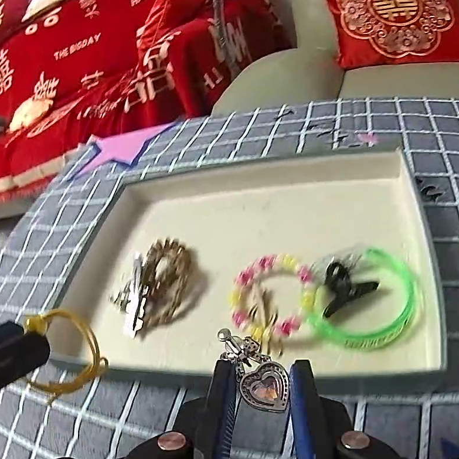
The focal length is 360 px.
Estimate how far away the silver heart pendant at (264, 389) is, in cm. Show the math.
Real size ≈ 1.7 cm
Edge pixels: (264, 362), (264, 410)
Size in pixels = 410 - 362 = 48 px
Depth = focal length * real size / size in pixels = 360 * 1.7 / 48 = 12.8 cm
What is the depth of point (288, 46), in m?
1.289
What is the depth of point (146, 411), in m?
0.228
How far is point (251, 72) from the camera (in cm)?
71.8
